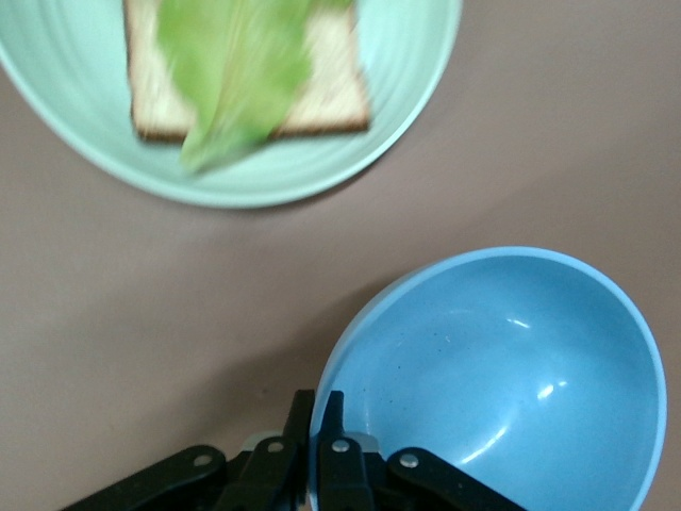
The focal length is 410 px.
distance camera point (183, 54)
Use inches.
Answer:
6.1 in.
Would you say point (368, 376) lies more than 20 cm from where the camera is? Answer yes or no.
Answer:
No.
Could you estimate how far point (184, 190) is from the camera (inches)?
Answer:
6.9 in.
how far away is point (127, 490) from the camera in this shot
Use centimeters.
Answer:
9.7 cm.
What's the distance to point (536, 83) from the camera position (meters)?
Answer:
0.220 m.
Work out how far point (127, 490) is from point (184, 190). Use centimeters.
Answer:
11.7 cm.
